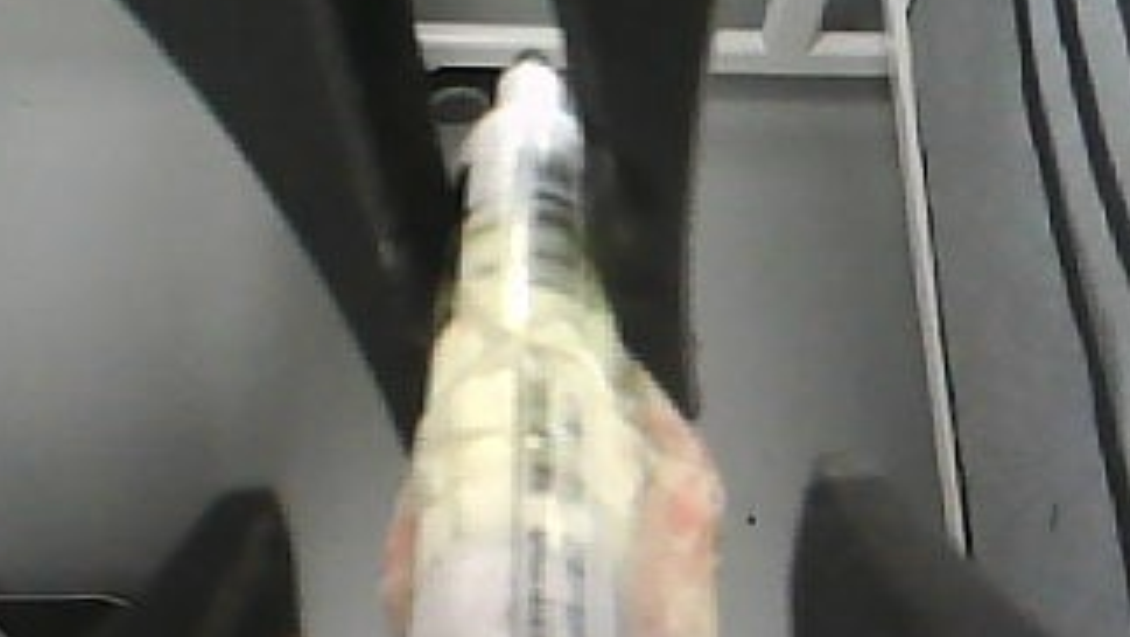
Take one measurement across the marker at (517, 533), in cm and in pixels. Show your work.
Real size ≈ 1.6 cm
Opposite edges: (396, 533), (634, 534)
Apparent size = √((634 − 396)² + (534 − 533)²) = 238 px
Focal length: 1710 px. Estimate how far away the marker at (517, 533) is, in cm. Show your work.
Distance from the camera = focal length × real size / apparent size = 1710 × 1.6 / 238 = 11.5 cm
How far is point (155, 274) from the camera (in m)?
1.21
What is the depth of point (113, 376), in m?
1.17
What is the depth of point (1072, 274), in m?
0.53
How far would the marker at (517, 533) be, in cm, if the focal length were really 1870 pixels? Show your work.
Distance from the camera = focal length × real size / apparent size = 1870 × 1.6 / 238 = 12.6 cm
